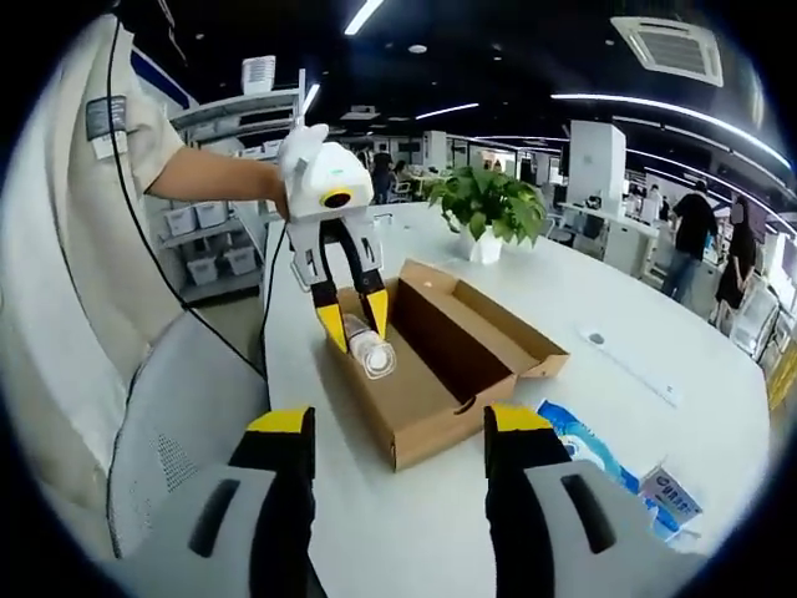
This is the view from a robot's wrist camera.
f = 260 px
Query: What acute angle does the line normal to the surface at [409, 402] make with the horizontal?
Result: 89 deg
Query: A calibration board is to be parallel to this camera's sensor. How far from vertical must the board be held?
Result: 30 deg
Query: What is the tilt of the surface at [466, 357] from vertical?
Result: 8 deg
